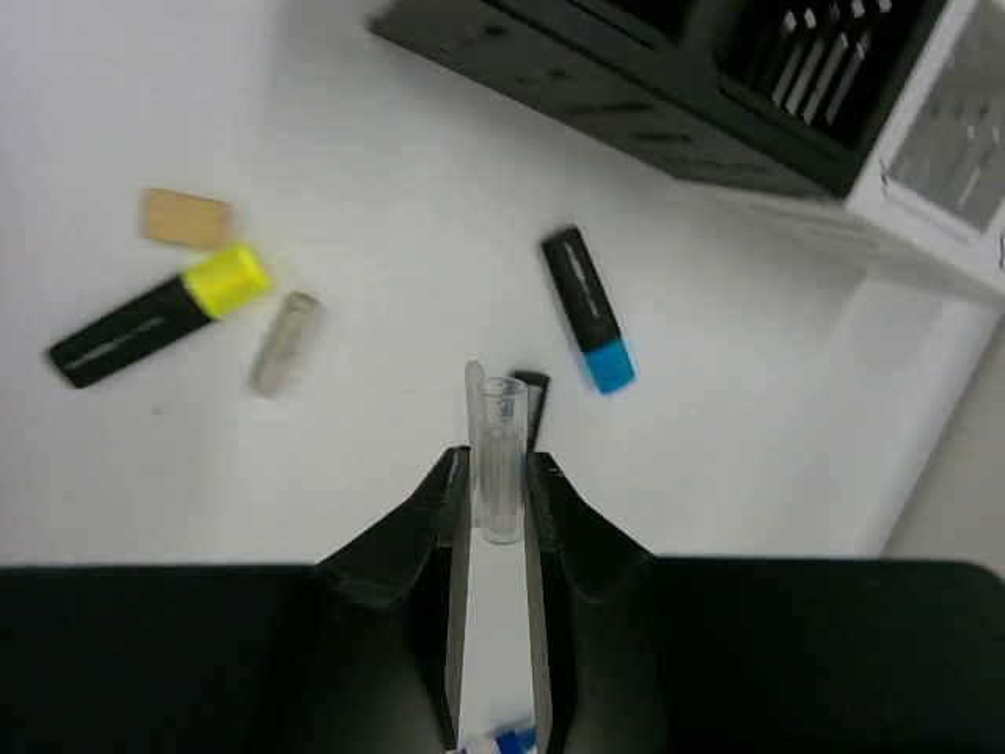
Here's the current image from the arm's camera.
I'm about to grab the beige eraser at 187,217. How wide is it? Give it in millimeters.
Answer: About 23 mm.
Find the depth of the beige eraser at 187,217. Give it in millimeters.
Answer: About 279 mm.
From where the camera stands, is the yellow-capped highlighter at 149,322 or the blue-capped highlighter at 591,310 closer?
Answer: The yellow-capped highlighter.
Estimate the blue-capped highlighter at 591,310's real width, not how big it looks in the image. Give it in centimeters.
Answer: About 2.6 cm.
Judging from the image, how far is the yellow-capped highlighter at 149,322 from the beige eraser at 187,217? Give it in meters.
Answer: About 0.052 m.
